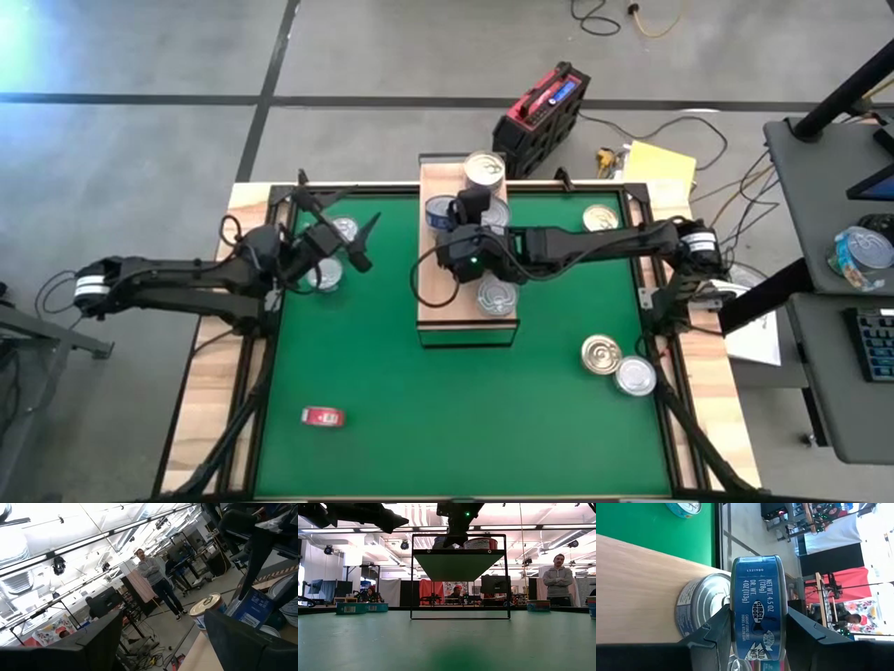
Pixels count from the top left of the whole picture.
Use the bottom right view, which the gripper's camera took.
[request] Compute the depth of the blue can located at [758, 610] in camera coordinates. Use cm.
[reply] 8.7 centimetres.
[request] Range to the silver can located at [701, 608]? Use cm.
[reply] 14.8 centimetres.
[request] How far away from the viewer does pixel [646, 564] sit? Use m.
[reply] 0.142 metres.
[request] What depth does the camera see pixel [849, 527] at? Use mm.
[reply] 4018 millimetres.
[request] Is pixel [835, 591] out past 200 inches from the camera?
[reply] No.
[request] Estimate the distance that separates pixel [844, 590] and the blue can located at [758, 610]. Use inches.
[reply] 178.7 inches.
